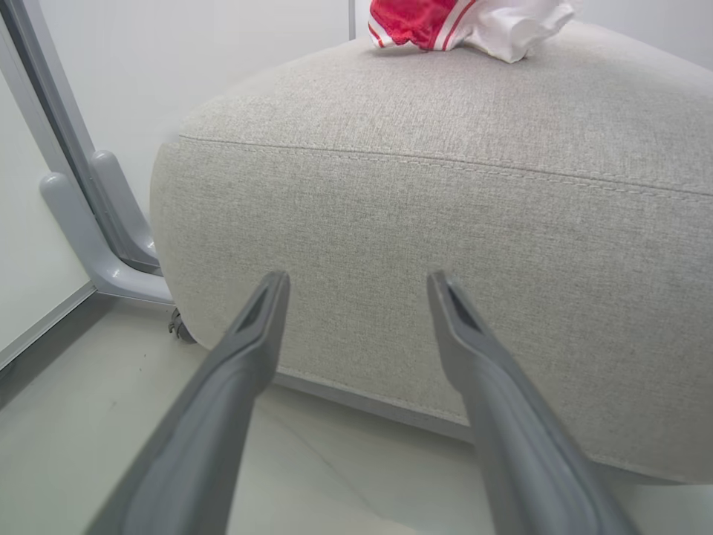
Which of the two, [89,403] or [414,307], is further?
[89,403]

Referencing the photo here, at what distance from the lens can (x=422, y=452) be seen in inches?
16.05

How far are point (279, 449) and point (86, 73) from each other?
1.810ft

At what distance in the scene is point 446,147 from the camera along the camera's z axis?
0.220 meters

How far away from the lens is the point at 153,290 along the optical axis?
1.778ft

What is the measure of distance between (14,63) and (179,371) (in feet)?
1.385

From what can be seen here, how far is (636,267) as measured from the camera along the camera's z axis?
189 mm

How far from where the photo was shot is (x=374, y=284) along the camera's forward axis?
250mm

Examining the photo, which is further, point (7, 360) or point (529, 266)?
point (7, 360)

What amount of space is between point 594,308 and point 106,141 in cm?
63.6

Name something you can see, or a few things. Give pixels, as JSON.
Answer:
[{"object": "caster", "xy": [180, 326]}]

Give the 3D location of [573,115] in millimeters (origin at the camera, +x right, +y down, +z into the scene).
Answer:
(138, -97, 218)

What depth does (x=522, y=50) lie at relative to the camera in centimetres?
28.7

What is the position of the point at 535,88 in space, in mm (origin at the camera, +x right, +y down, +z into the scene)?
(129, -129, 247)

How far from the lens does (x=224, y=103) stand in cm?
30.2

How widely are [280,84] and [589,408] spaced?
1.150ft

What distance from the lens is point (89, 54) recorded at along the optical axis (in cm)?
47.5

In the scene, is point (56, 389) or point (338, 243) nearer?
point (338, 243)
